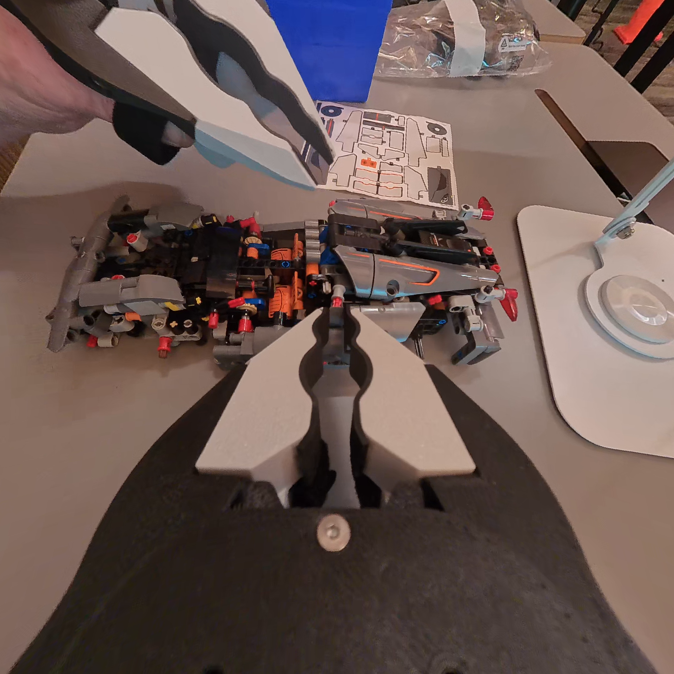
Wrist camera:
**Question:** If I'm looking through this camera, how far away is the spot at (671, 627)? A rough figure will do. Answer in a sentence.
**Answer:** The spot at (671, 627) has a depth from the camera of 0.15 m.

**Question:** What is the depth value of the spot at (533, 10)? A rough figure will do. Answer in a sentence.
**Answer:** The distance from the camera to the spot at (533, 10) comes out to 0.51 m.

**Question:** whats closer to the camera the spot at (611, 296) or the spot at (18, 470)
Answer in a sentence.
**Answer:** Comparing how far the spot at (611, 296) and the spot at (18, 470) are from the camera, the nearer is the spot at (18, 470).

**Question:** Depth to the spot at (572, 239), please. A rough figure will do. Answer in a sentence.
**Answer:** Judging by eye, the spot at (572, 239) is 0.26 m from the camera.

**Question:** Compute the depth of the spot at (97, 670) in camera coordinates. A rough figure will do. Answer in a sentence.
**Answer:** Along the camera's viewing axis, the spot at (97, 670) is 0.04 m out.

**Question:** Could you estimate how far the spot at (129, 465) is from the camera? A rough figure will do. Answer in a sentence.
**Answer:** Relative to the camera, the spot at (129, 465) sits at a depth of 0.16 m.

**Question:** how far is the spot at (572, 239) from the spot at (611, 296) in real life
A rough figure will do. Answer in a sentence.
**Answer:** The 3D distance between the spot at (611, 296) and the spot at (572, 239) comes to 0.07 m.

